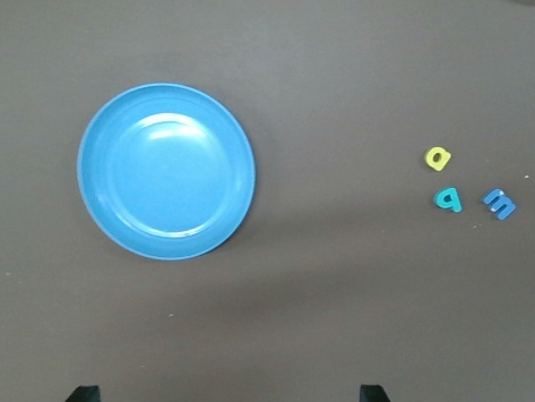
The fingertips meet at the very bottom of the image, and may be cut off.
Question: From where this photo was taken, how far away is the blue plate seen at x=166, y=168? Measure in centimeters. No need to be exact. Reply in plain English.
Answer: 51 centimeters.

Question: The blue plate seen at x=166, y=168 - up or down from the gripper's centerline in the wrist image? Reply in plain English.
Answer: Direction: up.

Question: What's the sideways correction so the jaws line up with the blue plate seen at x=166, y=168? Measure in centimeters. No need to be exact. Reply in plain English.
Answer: 10 centimeters to the left to line up with the blue plate seen at x=166, y=168.

